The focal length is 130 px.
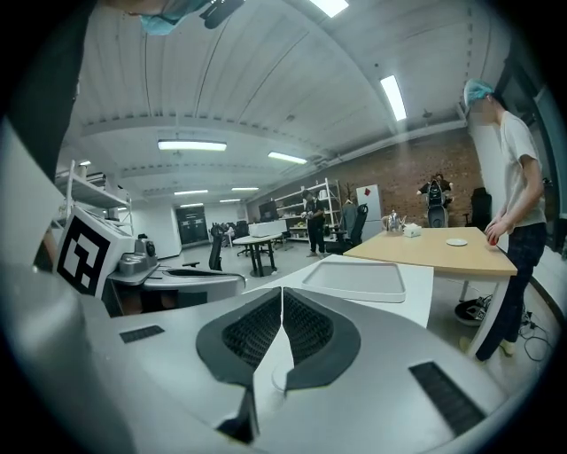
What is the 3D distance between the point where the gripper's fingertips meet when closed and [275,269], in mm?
2688

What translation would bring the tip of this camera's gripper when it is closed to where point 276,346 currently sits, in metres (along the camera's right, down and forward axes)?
(-0.010, 0.266, 0.166)

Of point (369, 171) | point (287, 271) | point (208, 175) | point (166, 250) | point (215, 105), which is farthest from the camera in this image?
point (166, 250)

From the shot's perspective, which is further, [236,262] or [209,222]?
[209,222]

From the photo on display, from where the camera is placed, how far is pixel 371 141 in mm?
3085

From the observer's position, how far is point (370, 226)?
2934 millimetres

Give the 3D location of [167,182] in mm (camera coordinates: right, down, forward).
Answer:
(-3890, -1360, 3590)

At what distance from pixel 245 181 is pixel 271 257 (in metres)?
4.008

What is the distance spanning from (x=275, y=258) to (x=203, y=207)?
4910 mm

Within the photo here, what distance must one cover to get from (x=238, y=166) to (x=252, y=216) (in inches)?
111.61

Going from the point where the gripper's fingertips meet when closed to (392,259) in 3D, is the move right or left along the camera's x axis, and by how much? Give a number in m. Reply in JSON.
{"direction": "right", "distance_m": 0.613}

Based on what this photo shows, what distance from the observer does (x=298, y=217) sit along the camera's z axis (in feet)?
16.862

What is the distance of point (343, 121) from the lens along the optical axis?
2.283 m

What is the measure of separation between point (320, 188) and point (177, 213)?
6.694 m

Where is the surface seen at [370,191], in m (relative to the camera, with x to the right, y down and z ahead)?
(2.043, -0.737, 2.772)

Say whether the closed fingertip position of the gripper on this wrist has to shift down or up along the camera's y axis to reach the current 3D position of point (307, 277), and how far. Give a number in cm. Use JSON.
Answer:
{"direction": "down", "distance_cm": 19.3}

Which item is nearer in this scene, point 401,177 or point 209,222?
point 401,177

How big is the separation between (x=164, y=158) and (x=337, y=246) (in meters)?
4.160

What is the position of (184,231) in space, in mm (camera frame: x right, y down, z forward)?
(-4970, 469, 5861)

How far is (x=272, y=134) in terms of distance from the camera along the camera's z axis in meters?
2.484

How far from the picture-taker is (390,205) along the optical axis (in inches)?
115.21

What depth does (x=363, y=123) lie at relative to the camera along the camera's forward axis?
230.1cm

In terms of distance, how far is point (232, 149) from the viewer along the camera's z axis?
2894mm

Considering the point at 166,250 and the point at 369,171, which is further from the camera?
the point at 166,250

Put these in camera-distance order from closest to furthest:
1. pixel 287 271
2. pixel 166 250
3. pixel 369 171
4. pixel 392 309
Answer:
1. pixel 392 309
2. pixel 287 271
3. pixel 369 171
4. pixel 166 250

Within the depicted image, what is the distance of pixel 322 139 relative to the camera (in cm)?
302.7

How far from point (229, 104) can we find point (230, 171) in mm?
2463
